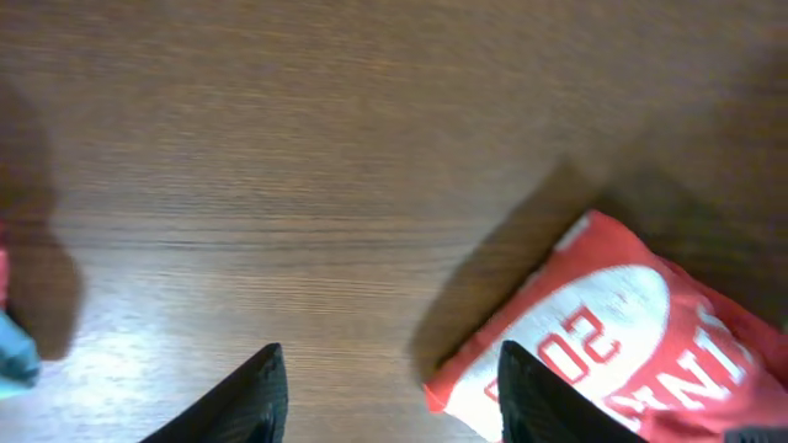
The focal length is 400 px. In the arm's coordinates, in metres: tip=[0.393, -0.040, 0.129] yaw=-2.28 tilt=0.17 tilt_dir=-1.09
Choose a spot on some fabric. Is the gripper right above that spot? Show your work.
Fabric: at (658, 348)
Where the gripper would land: (378, 210)
Gap right in the image ≈ 0.140 m
Gap up in the image ≈ -0.058 m
Image right, in the arm's axes = (cos(yaw), sin(yaw)) = (cos(-2.28), sin(-2.28)) = (-0.651, -0.759)
Image up, in the arm's axes = (-sin(yaw), cos(yaw)) = (0.759, -0.651)
Move = gap right × image right + gap up × image up = 0.140 × (-0.651, -0.759) + (-0.058) × (0.759, -0.651) = (-0.135, -0.069) m
New position = tip + move = (0.393, -0.040) + (-0.135, -0.069) = (0.258, -0.109) m
Length of the move = √((-0.135)² + (-0.069)²) = 0.152 m
Lined up (within 0.02 m)? 0.152 ≥ 0.02, so no
